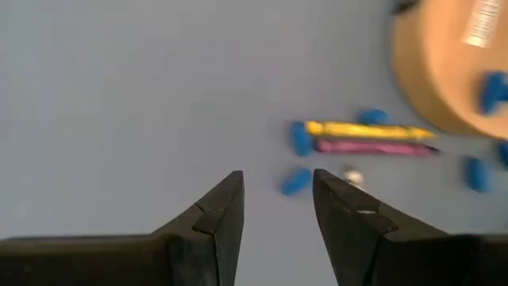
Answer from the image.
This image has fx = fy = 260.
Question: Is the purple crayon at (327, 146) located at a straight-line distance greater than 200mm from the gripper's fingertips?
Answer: Nope

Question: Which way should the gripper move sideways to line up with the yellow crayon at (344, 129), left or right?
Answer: Right

